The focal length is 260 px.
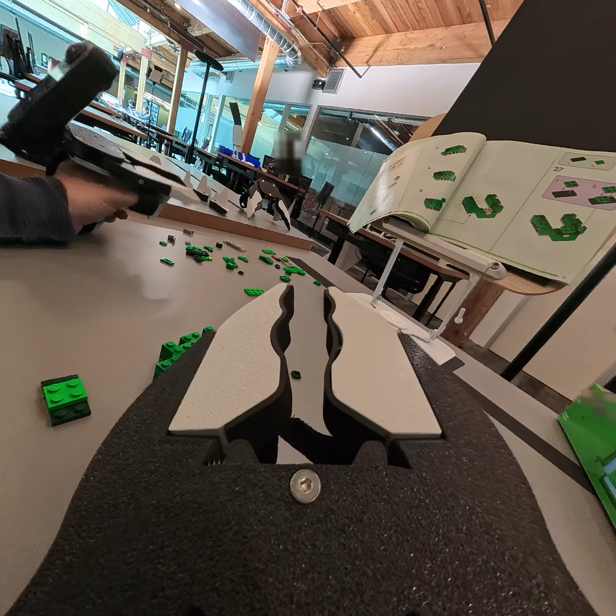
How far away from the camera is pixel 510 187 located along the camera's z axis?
37.5 cm

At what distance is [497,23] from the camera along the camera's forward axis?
3.101 meters

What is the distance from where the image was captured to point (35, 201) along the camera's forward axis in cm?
25.0

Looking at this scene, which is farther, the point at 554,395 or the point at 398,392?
the point at 554,395

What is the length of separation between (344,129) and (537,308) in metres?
4.381

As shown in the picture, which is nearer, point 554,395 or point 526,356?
point 526,356

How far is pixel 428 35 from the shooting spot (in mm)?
3661

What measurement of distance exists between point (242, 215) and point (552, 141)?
2.128 feet

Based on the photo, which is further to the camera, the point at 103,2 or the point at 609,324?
the point at 103,2

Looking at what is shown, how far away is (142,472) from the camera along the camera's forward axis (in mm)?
54

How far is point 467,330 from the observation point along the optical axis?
2250 millimetres

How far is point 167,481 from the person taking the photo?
0.174ft

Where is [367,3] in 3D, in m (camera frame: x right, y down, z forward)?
(0.853, -4.342, 3.684)

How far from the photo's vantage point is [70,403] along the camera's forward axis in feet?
0.471

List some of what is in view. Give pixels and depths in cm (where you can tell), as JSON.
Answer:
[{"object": "partly built green assembly", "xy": [176, 350]}, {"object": "green stacked brick", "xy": [65, 399], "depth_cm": 14.2}, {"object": "white stand", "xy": [433, 340], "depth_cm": 47.2}]

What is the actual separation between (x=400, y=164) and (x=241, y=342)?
19.94 inches

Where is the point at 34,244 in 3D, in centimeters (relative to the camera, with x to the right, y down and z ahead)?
(-28.6, -6.6, 27.0)

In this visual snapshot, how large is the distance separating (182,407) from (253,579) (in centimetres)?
4.1
